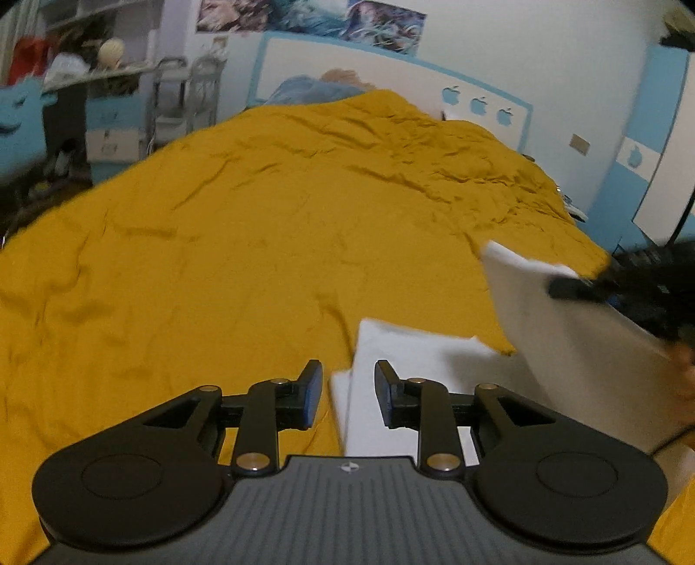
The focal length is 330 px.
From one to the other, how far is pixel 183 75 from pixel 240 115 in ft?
2.212

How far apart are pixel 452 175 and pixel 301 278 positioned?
2.816 feet

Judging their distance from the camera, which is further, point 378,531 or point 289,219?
point 289,219

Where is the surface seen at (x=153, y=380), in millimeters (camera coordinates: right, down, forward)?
(-179, 84, 253)

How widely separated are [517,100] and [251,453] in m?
2.047

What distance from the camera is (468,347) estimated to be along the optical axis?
35.2 cm

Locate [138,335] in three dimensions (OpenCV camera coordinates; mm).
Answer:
(-217, 48, 284)

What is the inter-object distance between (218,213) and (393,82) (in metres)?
1.425

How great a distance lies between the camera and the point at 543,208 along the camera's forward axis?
3.793 ft

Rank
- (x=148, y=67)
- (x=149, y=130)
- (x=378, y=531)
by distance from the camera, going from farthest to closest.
(x=149, y=130) > (x=148, y=67) > (x=378, y=531)

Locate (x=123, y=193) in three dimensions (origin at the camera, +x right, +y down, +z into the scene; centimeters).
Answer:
(-41.2, -17.7, 47.1)

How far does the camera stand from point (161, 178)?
1.784ft

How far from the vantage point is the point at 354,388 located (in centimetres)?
29.8

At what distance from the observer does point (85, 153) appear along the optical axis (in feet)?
4.367

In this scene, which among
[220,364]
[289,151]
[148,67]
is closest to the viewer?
[220,364]

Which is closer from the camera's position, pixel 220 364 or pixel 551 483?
pixel 551 483

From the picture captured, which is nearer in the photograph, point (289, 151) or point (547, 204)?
point (289, 151)

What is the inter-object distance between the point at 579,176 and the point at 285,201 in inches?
83.34

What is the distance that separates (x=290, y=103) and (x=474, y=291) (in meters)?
1.024

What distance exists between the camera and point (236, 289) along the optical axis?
1.246ft

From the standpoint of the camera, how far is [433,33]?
4.234ft

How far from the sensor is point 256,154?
75.7 cm

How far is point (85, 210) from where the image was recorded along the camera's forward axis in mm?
400
